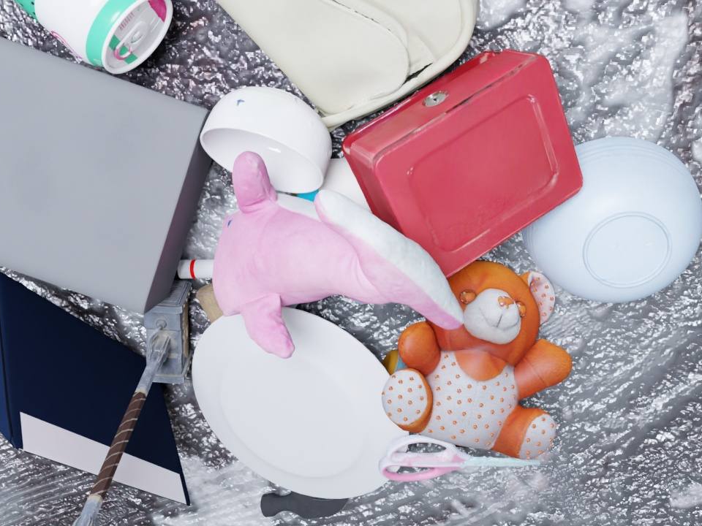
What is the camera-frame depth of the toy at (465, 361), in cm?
60.5
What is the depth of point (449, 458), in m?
0.654
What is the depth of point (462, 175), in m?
0.487
